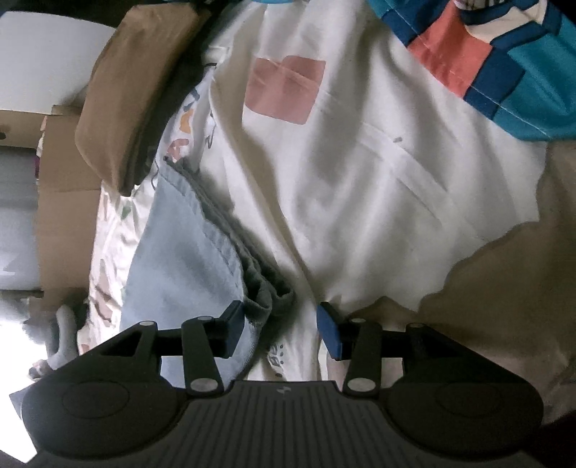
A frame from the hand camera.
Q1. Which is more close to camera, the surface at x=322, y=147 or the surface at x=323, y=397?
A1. surface at x=323, y=397

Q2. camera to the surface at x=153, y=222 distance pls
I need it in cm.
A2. 28.6

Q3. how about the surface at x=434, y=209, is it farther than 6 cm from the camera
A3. yes

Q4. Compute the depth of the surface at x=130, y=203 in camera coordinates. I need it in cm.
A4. 38.6

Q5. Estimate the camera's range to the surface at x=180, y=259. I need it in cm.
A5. 25.2

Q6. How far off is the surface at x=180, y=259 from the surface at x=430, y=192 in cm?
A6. 22.7

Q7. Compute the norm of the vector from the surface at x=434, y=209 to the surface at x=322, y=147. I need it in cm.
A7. 6.9

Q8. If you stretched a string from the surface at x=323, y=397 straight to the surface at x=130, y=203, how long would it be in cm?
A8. 44.3

